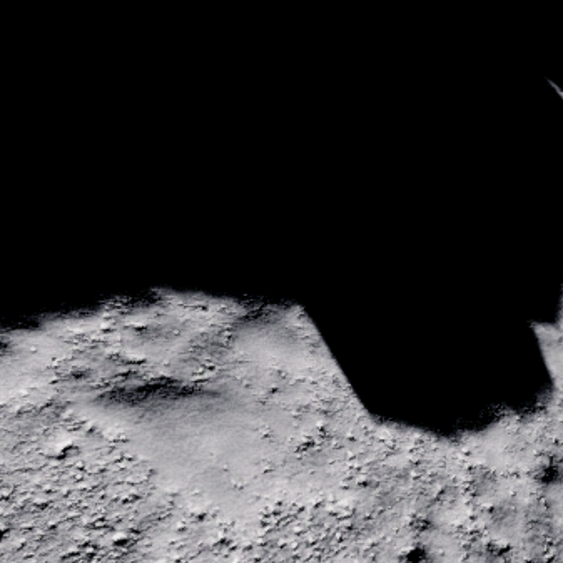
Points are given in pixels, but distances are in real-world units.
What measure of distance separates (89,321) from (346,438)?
2753mm

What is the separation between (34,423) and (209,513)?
154 cm

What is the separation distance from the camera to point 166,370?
16.7 feet

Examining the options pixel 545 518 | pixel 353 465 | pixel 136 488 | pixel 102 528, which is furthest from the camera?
pixel 545 518

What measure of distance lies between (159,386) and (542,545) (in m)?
4.34

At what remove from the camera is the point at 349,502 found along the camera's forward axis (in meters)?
4.71

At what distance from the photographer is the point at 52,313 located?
510cm

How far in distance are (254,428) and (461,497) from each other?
2366mm

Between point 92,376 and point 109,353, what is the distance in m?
0.32

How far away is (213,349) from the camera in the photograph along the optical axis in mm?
5509

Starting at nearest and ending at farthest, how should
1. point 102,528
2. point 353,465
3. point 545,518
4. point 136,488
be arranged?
point 102,528
point 136,488
point 353,465
point 545,518

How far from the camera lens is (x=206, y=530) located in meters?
4.03

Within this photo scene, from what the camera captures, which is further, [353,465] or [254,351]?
[254,351]

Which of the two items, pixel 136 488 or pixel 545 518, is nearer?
pixel 136 488

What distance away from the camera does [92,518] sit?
12.5 feet

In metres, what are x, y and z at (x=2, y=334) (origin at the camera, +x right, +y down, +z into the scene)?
(-2.35, 0.51, 4.72)

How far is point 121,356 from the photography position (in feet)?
16.4

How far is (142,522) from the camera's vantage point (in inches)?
154

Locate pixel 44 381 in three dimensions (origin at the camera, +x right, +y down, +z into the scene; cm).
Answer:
(-196, 88, 452)

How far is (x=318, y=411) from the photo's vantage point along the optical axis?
17.8 ft

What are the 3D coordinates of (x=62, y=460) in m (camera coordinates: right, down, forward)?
(-1.66, 1.40, 4.06)

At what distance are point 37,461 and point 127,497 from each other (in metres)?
0.71
